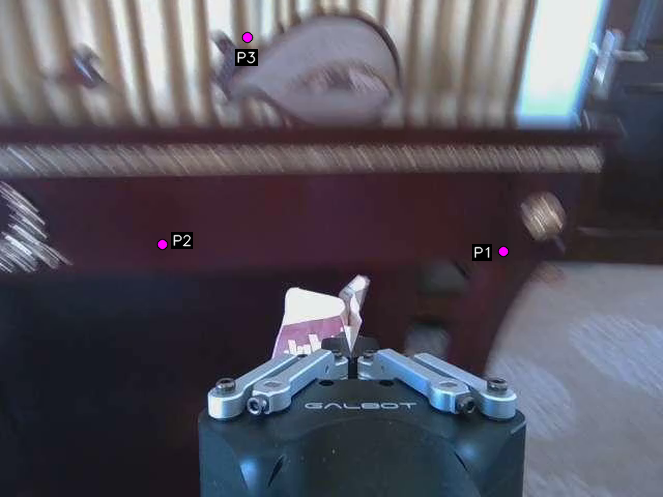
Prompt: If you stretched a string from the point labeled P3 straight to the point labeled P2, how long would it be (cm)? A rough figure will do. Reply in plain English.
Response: 196 cm or so.

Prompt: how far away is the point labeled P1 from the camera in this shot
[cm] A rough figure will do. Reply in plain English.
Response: Close to 52 cm.

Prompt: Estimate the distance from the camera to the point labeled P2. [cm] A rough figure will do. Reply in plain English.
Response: Looks like 46 cm.

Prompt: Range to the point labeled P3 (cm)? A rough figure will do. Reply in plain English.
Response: The camera is 207 cm from the point labeled P3.

